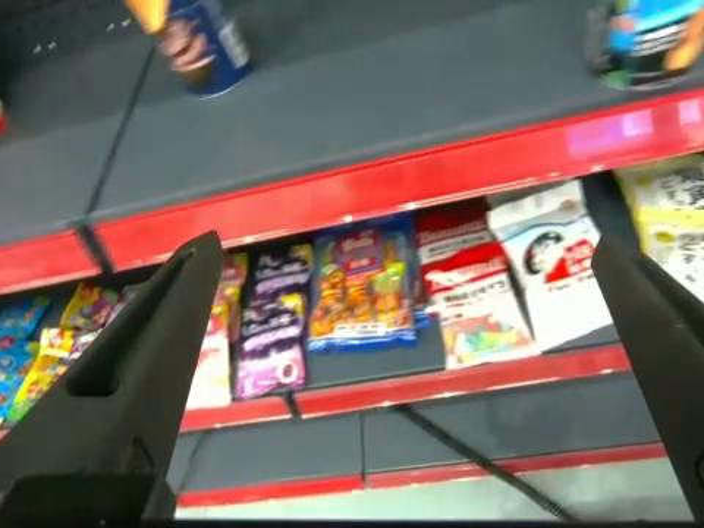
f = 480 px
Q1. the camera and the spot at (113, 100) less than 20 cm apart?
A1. No.

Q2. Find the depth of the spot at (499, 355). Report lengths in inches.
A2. The camera is 25.1 in from the spot at (499, 355).

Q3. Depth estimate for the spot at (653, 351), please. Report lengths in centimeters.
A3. 9.8 cm or so.

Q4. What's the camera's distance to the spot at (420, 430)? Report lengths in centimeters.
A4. Its depth is about 100.0 cm.

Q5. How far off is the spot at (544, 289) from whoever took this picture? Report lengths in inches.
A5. 25.2 in from the camera.

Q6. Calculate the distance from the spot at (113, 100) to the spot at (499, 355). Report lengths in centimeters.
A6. That's roughly 54.2 cm.

